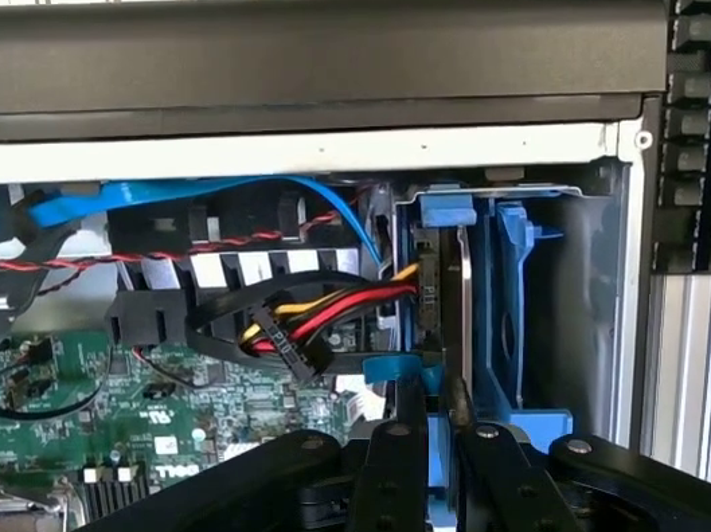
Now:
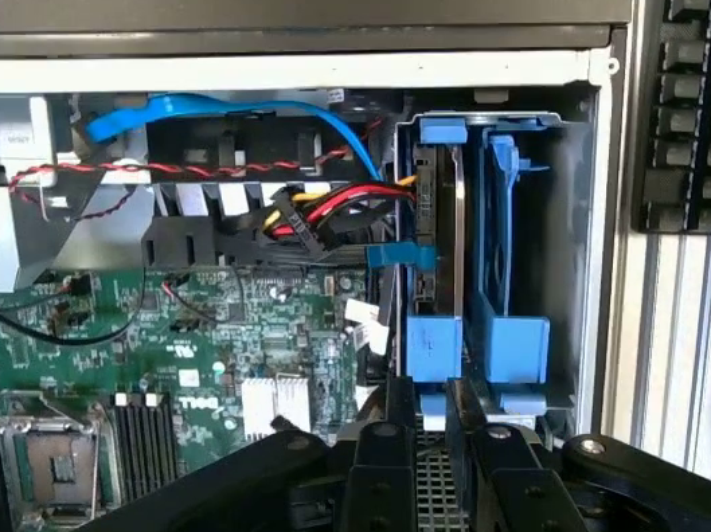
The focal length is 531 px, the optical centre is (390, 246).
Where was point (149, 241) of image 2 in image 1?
[114, 317]
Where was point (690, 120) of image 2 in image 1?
[698, 158]
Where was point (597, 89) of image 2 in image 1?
[626, 164]
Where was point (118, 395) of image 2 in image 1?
[87, 471]
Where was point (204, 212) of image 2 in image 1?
[176, 285]
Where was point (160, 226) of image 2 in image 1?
[125, 301]
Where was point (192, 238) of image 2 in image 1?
[163, 313]
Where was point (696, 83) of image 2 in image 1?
[704, 119]
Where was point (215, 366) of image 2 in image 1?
[195, 433]
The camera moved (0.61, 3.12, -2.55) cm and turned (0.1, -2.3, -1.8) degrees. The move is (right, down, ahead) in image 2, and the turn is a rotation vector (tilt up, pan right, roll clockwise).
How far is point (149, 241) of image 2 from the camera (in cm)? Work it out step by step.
Match in image 1: (114, 317)
Lens distortion: small
Corrected for the turn = (114, 317) rotated by (-0.1, 2.3, 1.8) degrees = (138, 308)
Parallax in y = 308 - 241 = 67 px
Pixels from centre = 308 - 246 = 62 px
Depth = (focal length × move down - pixels from centre × move ahead) / parallax = (531 × 3.12 - 62 × (-2.55)) / 67 = (1656.72 - (-158.1)) / 67 = 1814.82 / 67 = 27.1 cm
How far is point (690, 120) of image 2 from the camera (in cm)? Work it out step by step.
Match in image 1: (698, 158)
Lens distortion: small
Corrected for the turn = (698, 158) rotated by (-0.1, 2.3, 1.8) degrees = (730, 167)
Parallax in y = 167 - 120 = 47 px
Pixels from centre = 167 - 246 = -79 px
Depth = (focal length × move down - pixels from centre × move ahead) / parallax = (531 × 3.12 - (-79) × (-2.55)) / 47 = (1656.72 - 201.45) / 47 = 1455.27 / 47 = 31.0 cm
